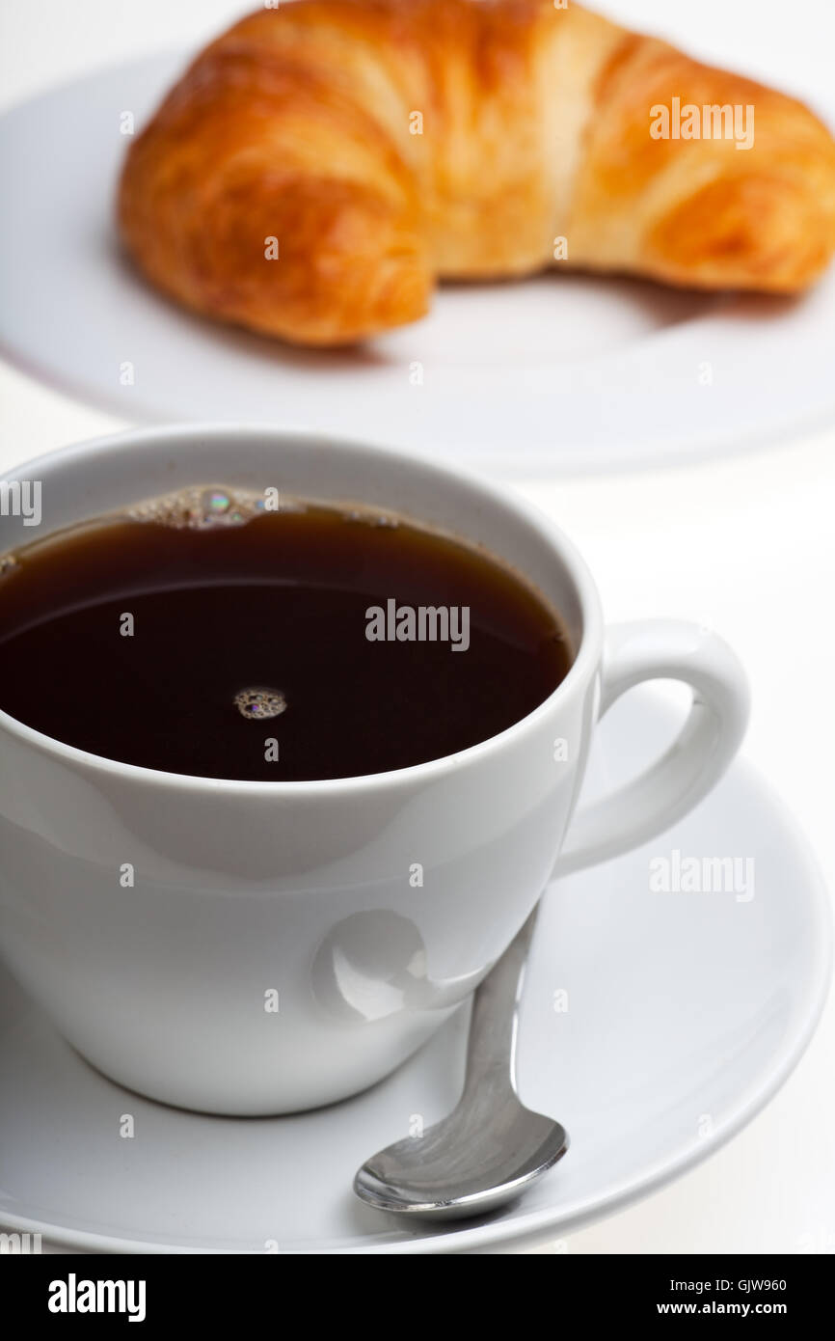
The coffee cup handle at 686,752 appears at a camera distance of 13.8 inches.
The camera sees the metal spoon at a depth of 13.1 inches.
